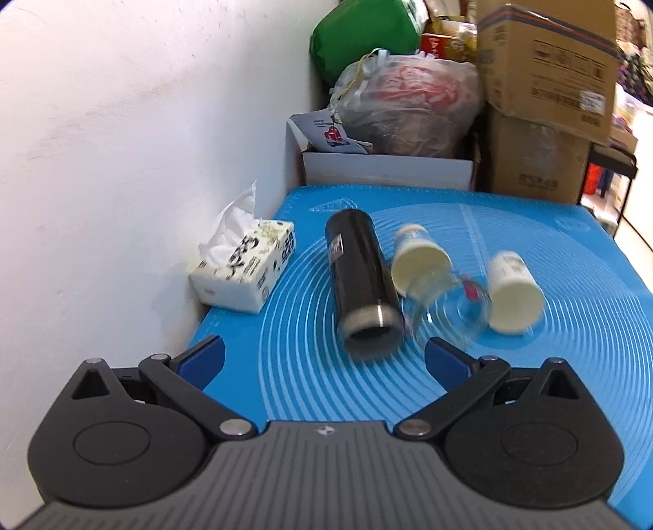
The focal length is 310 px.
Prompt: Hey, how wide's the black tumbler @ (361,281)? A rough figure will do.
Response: 60 mm

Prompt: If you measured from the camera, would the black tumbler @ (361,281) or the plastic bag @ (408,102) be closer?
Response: The black tumbler

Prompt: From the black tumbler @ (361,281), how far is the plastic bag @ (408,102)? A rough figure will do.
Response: 497 mm

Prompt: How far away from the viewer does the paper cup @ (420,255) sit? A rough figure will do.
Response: 326 mm

